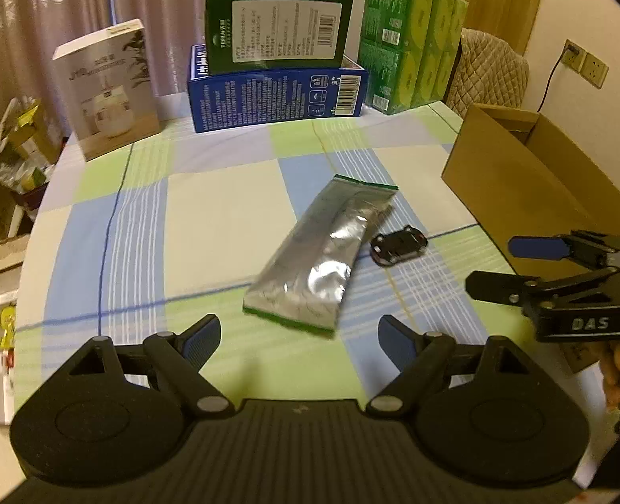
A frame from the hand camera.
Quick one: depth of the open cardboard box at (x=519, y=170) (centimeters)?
26.7 centimeters

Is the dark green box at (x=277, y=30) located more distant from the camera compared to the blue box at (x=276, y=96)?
No

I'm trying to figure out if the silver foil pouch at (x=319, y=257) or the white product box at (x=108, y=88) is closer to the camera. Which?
The silver foil pouch

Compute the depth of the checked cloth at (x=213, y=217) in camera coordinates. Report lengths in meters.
0.314 meters

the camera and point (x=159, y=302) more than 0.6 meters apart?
No

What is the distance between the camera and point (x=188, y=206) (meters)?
0.320 meters

